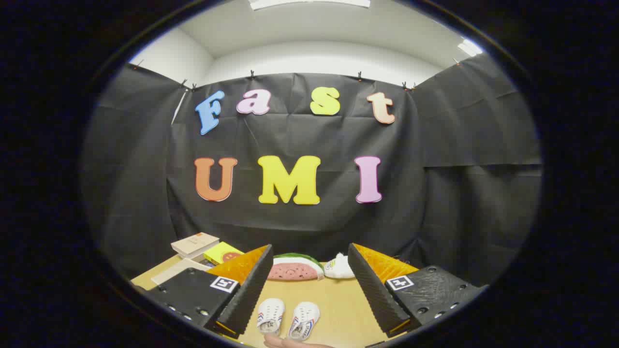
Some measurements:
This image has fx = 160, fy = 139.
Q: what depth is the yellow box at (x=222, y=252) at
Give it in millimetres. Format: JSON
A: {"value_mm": 571}
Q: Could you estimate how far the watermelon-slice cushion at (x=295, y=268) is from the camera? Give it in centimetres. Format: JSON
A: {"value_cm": 55.3}
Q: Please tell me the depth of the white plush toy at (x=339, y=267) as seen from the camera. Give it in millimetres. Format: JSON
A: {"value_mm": 552}
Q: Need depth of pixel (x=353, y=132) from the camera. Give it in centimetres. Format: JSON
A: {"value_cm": 90.8}
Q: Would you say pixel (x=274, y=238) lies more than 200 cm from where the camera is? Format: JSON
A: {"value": false}
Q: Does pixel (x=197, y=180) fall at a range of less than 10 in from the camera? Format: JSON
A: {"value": false}
